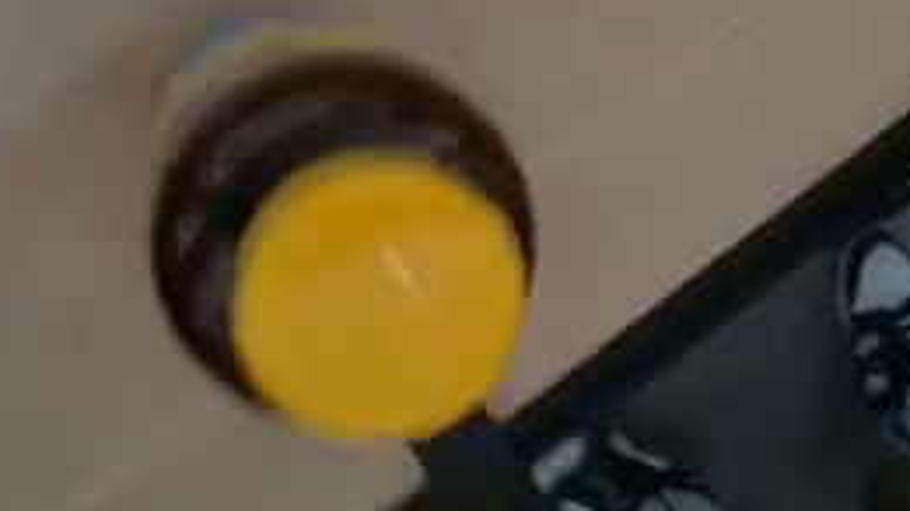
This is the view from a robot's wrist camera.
Jaw opening for the yellow cap? [centimetres]
It measures about 4.7 cm.
